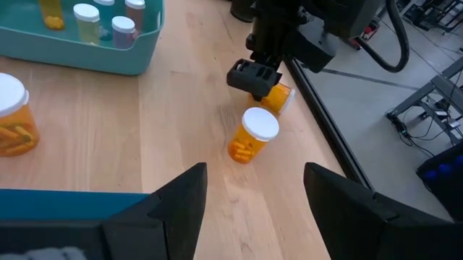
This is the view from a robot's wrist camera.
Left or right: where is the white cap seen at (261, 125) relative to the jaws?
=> right
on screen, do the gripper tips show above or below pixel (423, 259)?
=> above
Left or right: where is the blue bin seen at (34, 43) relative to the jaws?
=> left
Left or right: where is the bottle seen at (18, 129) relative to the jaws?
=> left
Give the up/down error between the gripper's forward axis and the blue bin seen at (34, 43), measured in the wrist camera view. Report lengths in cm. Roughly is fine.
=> 6 cm up
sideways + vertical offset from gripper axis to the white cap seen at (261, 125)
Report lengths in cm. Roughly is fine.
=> 2 cm right, 3 cm down
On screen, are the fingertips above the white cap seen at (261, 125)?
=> no
